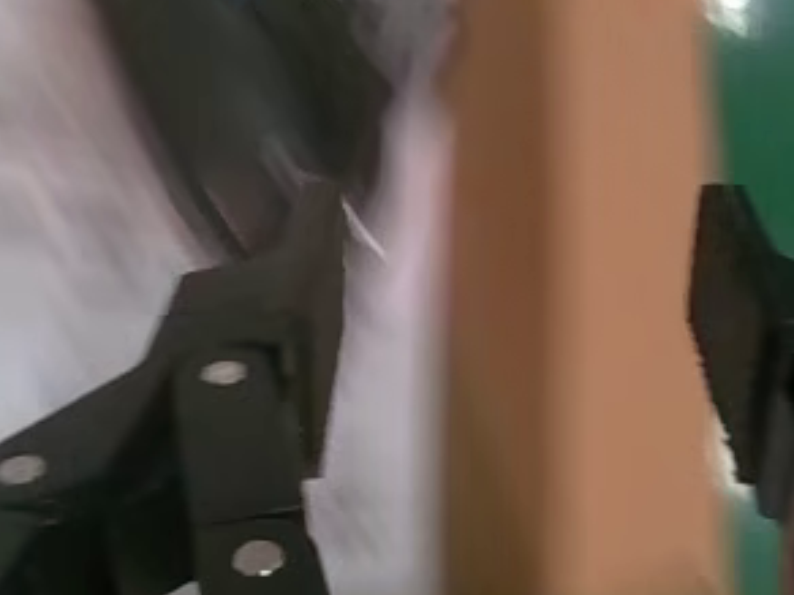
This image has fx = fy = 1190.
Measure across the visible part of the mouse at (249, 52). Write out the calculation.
Real size ~ 6.4 cm
Endpoints: (131, 102), (352, 10)
Size in pixels = sqrt((352 - 131)**2 + (102 - 10)**2) = 239 px
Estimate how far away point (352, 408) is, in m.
0.308
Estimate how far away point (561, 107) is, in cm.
31.5
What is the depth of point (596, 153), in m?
0.321
